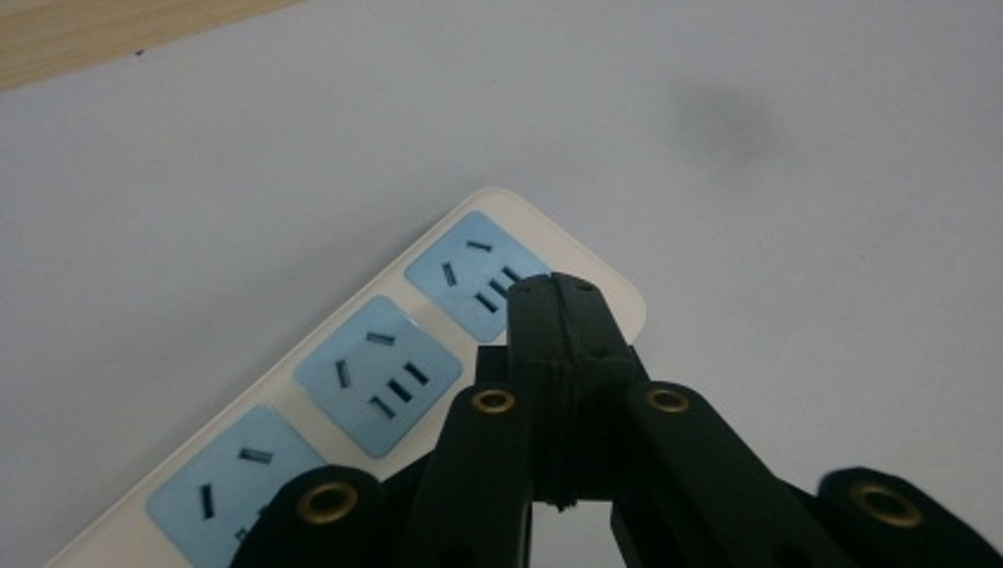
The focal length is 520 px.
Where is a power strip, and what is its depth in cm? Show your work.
Location: (346, 408)
Edges: (93, 524), (584, 249)
Apparent span = sqrt((584 - 93)**2 + (524 - 249)**2) = 563 px
Physical span ~ 14.5 cm
Distance from the camera = focal length * physical span / apparent span = 520 * 14.5 / 563 = 13.4 cm
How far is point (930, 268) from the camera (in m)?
0.224
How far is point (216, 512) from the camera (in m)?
0.119
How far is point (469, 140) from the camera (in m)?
0.217
